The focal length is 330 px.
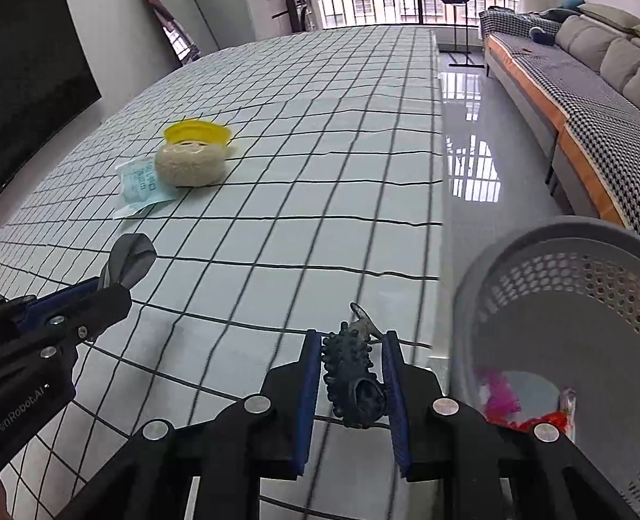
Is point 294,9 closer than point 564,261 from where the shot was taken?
No

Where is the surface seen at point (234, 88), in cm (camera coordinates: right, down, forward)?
(-16.5, -31.9, 54.7)

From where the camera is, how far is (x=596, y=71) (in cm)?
122.6

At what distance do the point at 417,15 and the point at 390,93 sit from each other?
3666 millimetres

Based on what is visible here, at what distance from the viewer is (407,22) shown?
2.96 meters

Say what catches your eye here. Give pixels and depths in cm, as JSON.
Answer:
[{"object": "cloth scrap", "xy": [133, 252], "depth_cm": 15.5}, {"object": "grey perforated basket", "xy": [591, 233], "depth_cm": 22.2}]

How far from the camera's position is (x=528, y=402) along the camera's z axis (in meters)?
0.34

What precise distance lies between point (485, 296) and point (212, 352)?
7.72 inches

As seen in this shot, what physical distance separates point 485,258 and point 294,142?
226 mm

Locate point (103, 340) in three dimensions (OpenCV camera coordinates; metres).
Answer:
(-0.167, 0.060, 0.209)

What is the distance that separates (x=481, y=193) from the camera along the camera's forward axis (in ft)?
4.32

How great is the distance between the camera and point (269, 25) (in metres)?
2.08

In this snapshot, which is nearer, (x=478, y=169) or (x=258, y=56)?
(x=258, y=56)

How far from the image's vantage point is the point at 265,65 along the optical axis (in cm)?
63.0

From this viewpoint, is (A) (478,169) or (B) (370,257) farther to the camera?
(A) (478,169)

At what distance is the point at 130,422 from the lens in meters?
0.16

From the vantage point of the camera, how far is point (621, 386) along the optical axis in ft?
0.72

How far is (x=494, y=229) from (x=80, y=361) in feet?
4.31
